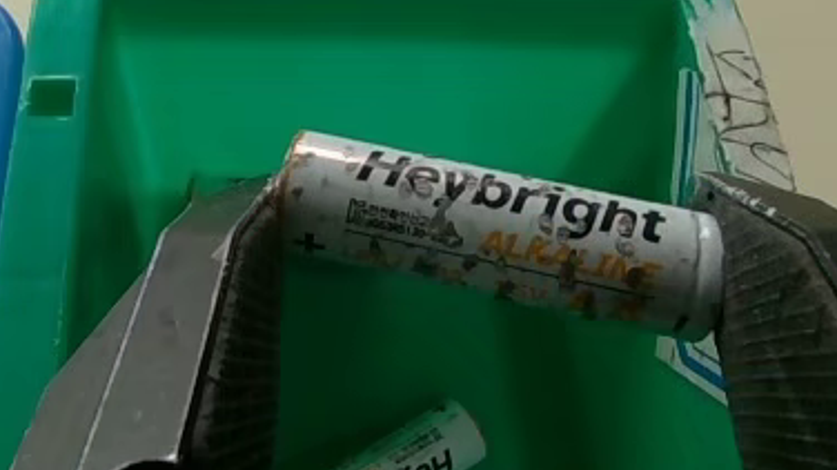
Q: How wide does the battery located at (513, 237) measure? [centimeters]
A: 1.3 centimeters
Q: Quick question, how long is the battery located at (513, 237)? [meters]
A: 0.048 meters
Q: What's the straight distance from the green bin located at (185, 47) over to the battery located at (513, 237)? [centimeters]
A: 8.3 centimeters
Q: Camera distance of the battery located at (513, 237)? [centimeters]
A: 9.5 centimeters
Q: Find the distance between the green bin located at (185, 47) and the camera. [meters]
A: 0.158 meters
